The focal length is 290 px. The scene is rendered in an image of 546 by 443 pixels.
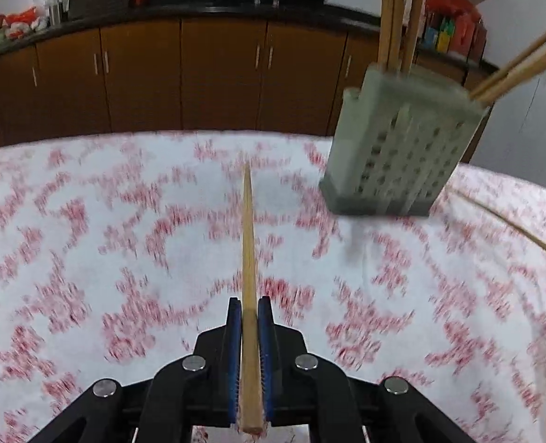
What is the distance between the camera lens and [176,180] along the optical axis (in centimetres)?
27.5

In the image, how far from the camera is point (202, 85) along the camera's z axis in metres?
1.230

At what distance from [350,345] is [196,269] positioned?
122mm

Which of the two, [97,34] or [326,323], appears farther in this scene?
[97,34]

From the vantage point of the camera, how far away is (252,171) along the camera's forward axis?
0.307m

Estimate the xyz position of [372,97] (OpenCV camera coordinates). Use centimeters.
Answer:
(7.5, -9.2, 19.3)

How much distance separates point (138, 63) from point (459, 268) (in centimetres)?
139.3

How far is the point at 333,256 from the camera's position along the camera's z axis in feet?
0.775

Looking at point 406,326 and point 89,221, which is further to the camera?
point 89,221

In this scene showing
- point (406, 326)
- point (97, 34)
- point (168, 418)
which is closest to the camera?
point (168, 418)

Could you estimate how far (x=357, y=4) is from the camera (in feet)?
4.736

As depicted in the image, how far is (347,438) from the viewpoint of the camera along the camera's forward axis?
5.0 centimetres

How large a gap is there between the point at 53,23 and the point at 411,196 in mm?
2084

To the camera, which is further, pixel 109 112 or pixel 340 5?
pixel 340 5

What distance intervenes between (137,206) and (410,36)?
26.0 centimetres

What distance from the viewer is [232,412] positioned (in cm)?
6.2

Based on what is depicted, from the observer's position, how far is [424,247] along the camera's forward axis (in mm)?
261

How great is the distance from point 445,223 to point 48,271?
40.1 centimetres

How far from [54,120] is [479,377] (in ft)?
5.842

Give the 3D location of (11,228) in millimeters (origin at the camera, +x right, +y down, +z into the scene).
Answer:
(-252, 3, 197)

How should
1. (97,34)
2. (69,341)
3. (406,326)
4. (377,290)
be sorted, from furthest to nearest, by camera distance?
(97,34) > (377,290) > (406,326) > (69,341)

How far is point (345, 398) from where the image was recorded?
0.063m

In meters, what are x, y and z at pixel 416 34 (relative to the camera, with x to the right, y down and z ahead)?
(0.097, -0.124, 0.146)
